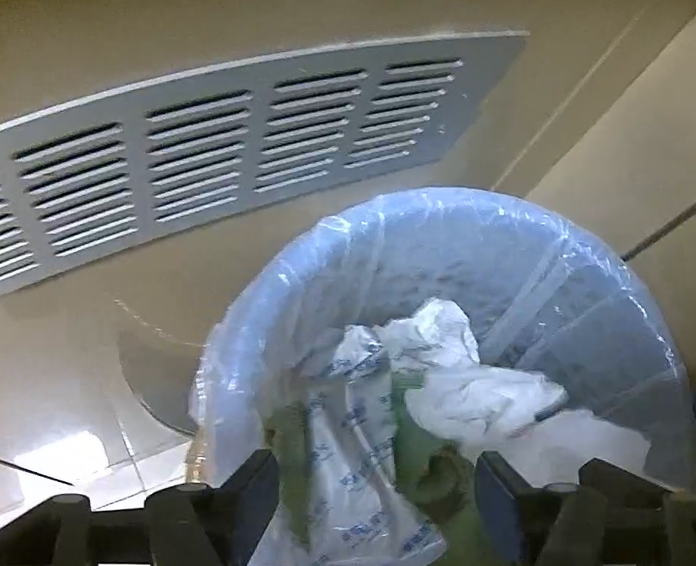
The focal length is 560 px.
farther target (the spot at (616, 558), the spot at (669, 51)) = the spot at (669, 51)
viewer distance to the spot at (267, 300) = 22.7cm
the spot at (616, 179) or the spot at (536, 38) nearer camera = the spot at (536, 38)
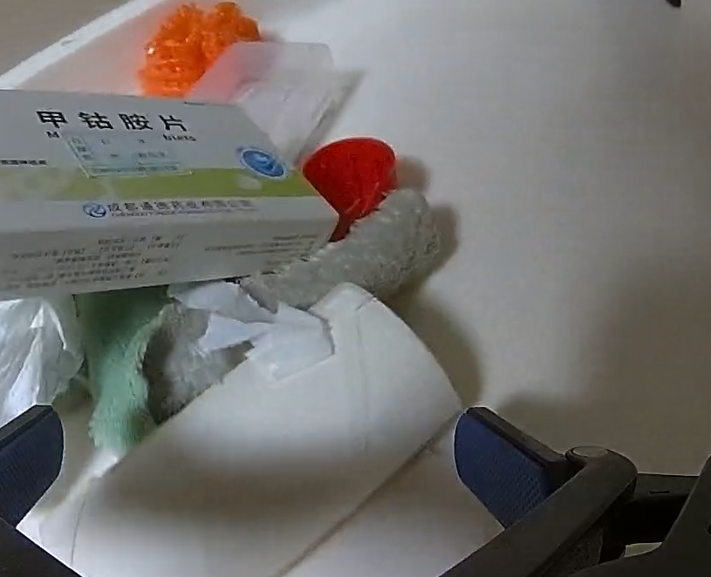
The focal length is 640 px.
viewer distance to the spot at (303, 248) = 20.7cm
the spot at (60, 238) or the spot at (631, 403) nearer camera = the spot at (60, 238)
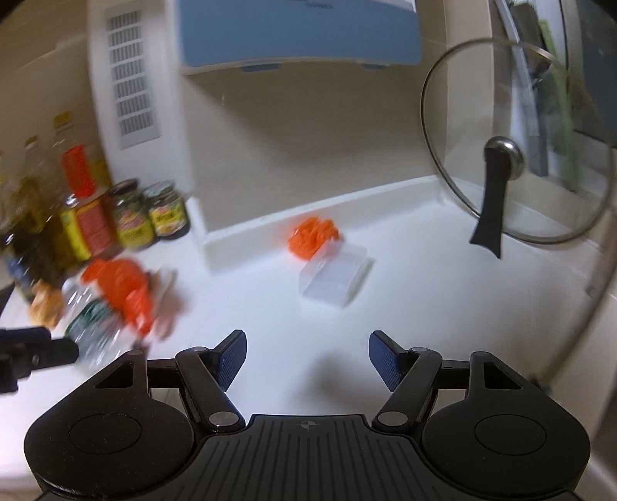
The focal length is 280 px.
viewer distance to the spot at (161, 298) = 34.4cm
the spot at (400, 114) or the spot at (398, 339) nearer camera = the spot at (398, 339)
